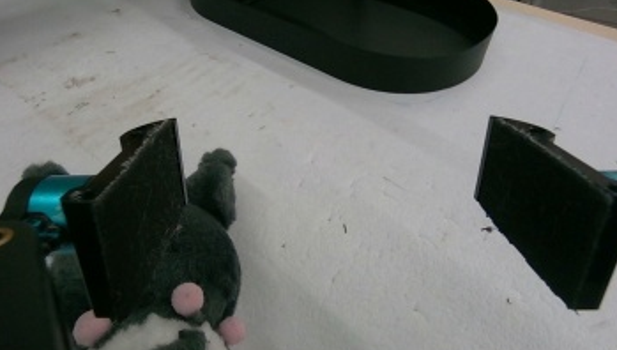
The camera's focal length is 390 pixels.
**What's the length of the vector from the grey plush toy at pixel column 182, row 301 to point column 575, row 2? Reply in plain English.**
They're about 2299 mm apart.

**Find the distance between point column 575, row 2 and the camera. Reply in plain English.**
Depth: 1807 mm.

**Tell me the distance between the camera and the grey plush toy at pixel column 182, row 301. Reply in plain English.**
I'd estimate 120 mm.

